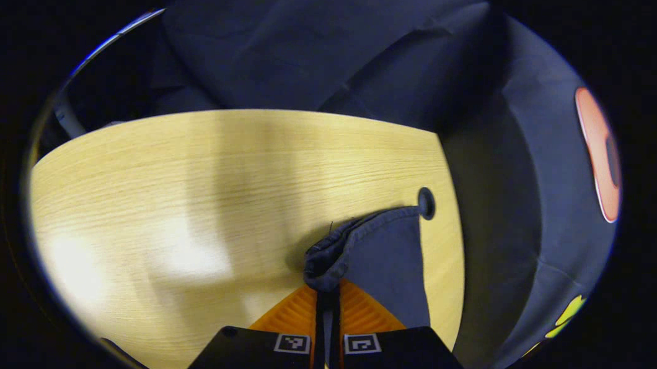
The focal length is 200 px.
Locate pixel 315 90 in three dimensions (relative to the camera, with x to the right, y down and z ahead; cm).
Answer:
(-3.8, -31.2, 52.0)

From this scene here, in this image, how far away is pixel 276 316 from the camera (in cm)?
8.2

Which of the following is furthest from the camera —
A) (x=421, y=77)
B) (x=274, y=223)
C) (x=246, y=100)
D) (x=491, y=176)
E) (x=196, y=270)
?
(x=246, y=100)

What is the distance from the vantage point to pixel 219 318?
11.7 centimetres

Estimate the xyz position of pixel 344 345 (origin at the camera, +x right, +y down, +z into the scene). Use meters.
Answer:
(0.006, 0.072, 0.054)

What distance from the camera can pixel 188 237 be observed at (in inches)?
5.23

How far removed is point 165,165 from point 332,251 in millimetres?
184

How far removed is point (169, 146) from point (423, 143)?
1.350 ft

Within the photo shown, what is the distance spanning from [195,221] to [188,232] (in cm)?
1.3

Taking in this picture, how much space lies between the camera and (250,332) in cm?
5.9

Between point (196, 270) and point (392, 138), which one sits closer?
point (196, 270)

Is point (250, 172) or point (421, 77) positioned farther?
point (421, 77)

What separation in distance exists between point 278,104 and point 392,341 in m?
0.67

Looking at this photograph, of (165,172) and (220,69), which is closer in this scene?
(165,172)

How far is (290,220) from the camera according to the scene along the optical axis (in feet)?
0.61

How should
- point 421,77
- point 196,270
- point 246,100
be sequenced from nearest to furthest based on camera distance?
point 196,270 < point 421,77 < point 246,100

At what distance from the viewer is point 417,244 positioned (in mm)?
255

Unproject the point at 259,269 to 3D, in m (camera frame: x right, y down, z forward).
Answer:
(-0.063, 0.086, 0.155)

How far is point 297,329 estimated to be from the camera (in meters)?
0.07

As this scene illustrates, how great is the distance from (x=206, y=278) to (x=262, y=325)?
0.290ft

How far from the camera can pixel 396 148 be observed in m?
0.31

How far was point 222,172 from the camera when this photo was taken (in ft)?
0.54

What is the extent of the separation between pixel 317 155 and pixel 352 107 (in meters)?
0.42
